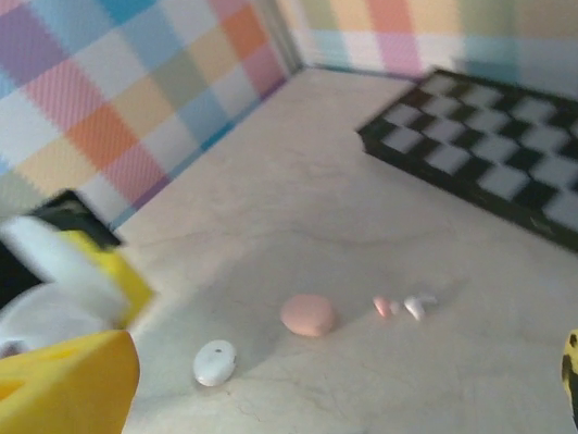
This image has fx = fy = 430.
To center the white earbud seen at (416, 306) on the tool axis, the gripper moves 7 centimeters right and 22 centimeters down.
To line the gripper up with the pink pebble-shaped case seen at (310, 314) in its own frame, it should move 4 centimeters left and 24 centimeters down.
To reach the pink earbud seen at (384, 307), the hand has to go right.
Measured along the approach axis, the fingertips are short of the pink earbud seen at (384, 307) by 28 centimeters.
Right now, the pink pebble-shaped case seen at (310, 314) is 37 centimeters from the gripper tips.
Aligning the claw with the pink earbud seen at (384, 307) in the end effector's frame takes 4 centimeters right and 23 centimeters down.
